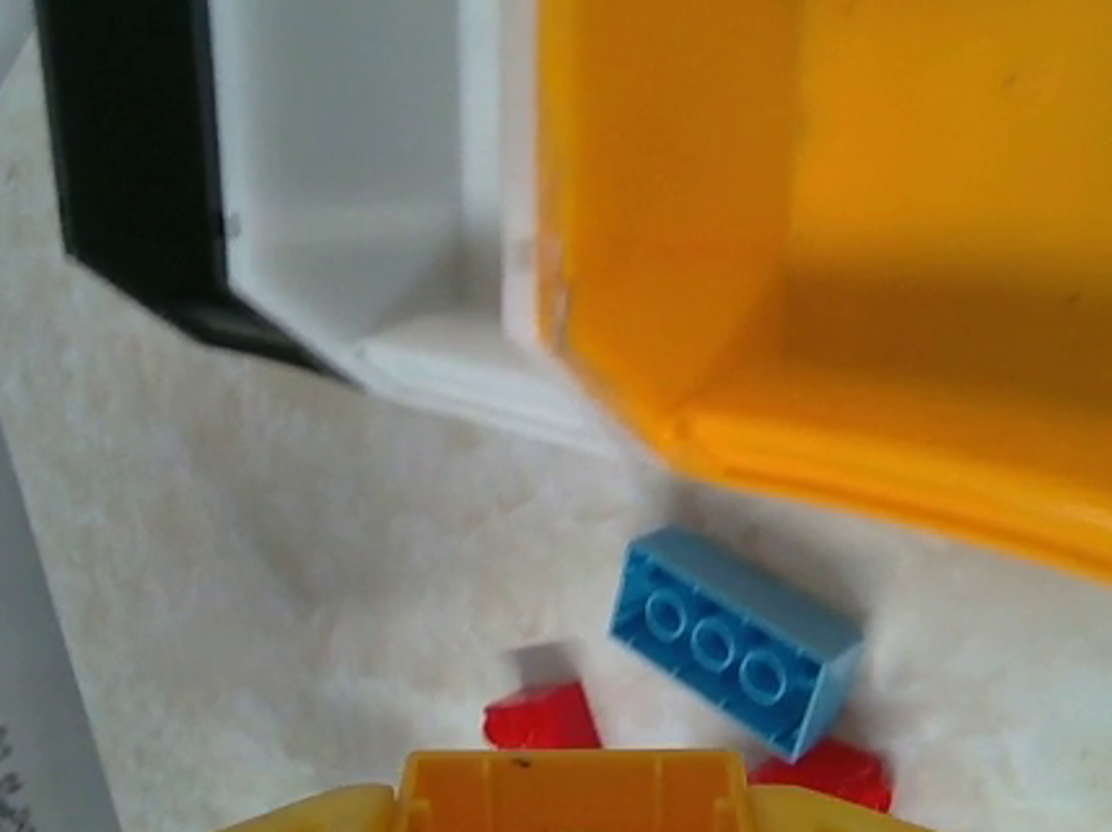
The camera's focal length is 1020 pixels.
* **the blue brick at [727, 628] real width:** 0.036 m
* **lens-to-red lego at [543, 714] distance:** 0.326 m
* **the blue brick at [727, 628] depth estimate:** 0.262 m
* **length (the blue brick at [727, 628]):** 0.066 m
